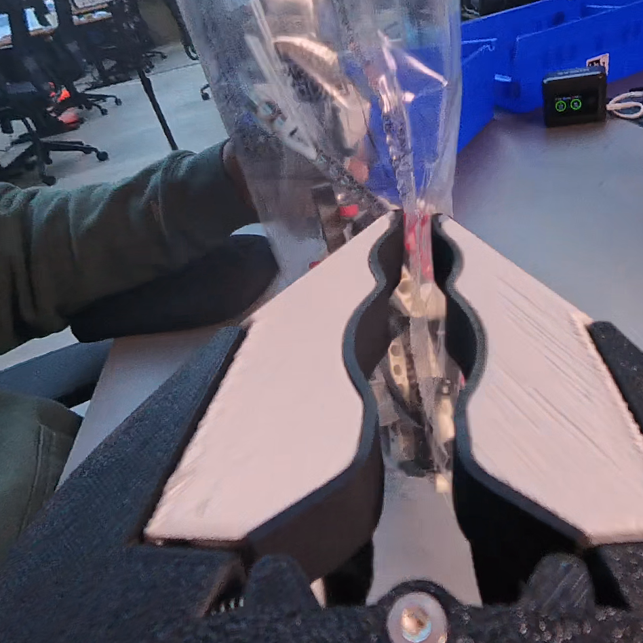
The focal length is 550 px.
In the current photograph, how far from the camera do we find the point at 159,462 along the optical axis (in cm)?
7.9

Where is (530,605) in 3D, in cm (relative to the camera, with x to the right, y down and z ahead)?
(2.2, 2.9, 5.6)

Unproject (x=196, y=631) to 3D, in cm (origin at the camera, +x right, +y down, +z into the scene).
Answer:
(-1.1, 2.8, 5.7)

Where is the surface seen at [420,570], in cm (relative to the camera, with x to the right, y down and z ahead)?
(4.8, 10.9, 25.1)

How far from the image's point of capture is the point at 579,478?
67mm

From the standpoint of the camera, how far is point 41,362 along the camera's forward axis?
0.630 metres

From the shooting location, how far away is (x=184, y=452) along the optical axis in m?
0.080

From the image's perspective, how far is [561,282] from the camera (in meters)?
0.379

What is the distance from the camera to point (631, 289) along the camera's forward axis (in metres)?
0.349

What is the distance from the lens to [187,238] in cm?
48.3

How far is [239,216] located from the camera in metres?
0.467

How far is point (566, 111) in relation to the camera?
1.987 feet
